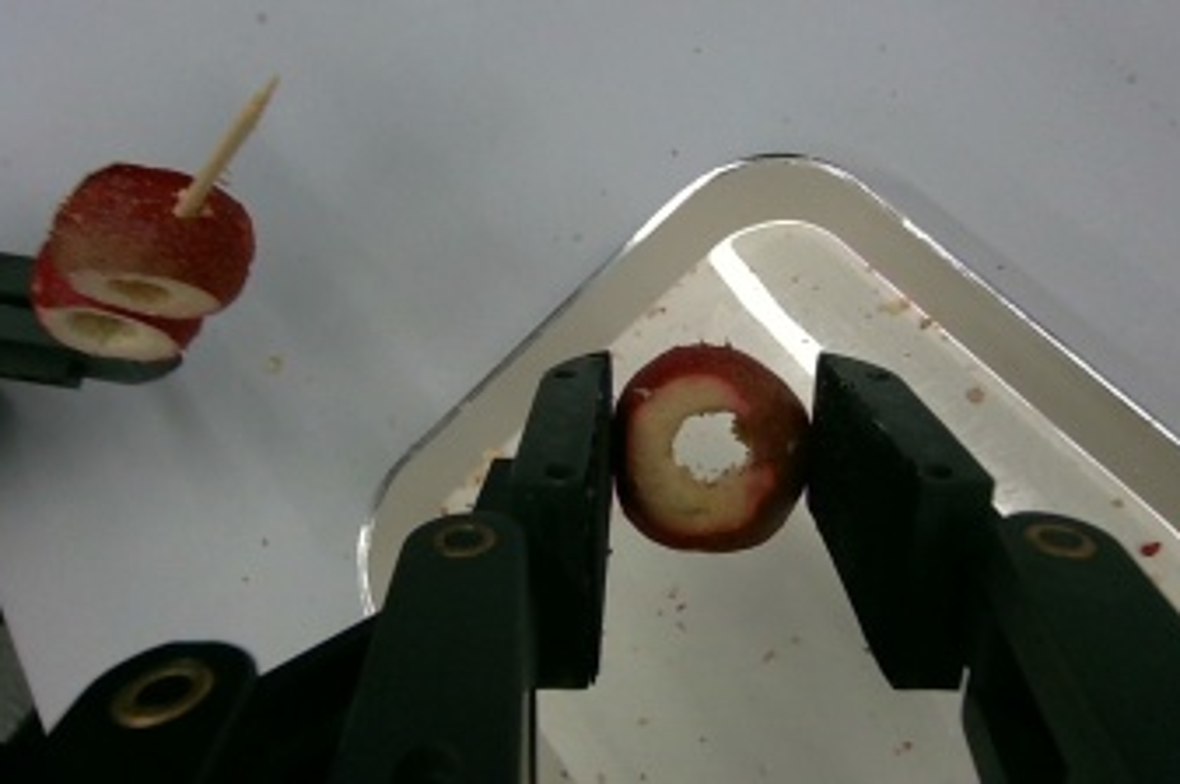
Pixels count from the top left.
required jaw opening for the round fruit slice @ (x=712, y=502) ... 21 mm.
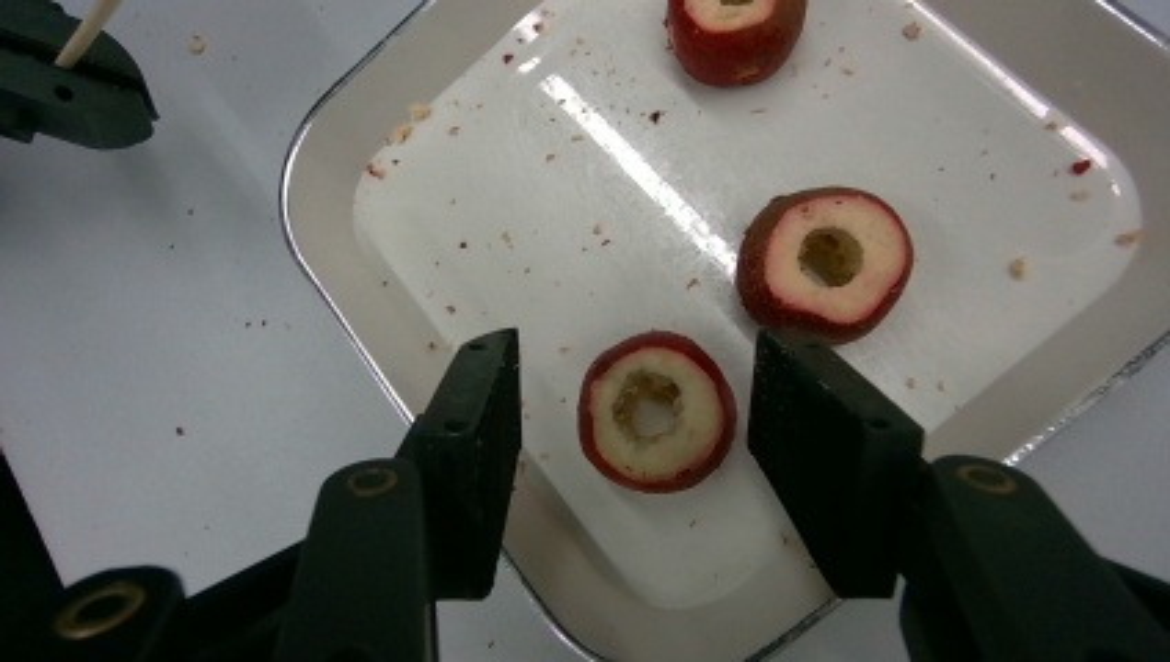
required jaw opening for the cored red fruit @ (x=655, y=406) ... 29 mm.
